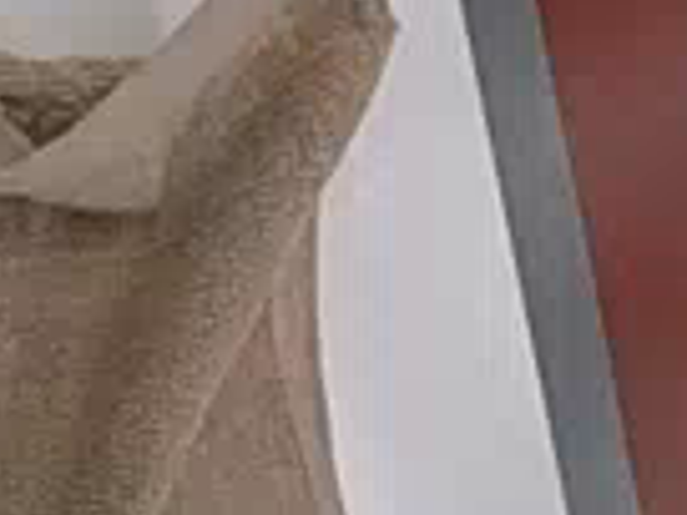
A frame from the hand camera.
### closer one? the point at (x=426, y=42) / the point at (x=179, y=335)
the point at (x=179, y=335)

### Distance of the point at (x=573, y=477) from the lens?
around 83.3 in

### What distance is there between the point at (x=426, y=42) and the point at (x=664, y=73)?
around 89.0 in

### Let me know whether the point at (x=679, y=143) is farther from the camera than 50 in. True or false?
true

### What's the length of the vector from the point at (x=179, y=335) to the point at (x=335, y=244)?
around 4.3 in

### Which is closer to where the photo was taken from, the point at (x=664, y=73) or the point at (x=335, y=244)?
the point at (x=335, y=244)

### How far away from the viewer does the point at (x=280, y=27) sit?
around 11.6 in

